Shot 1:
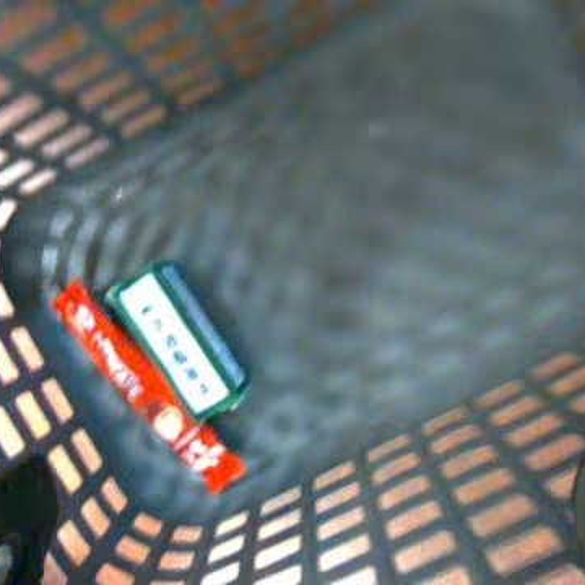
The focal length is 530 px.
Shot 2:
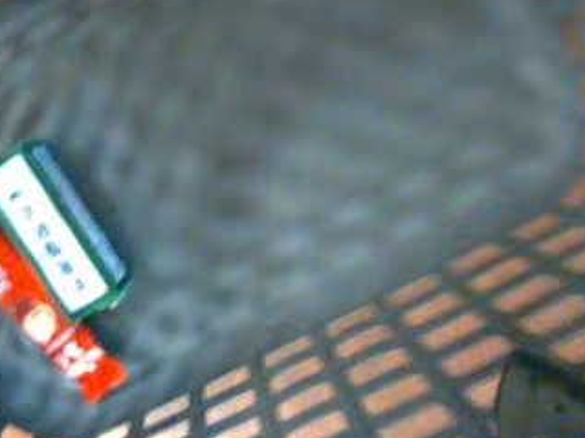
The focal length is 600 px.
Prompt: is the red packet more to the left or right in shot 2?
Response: left

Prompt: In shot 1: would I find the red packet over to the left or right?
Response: left

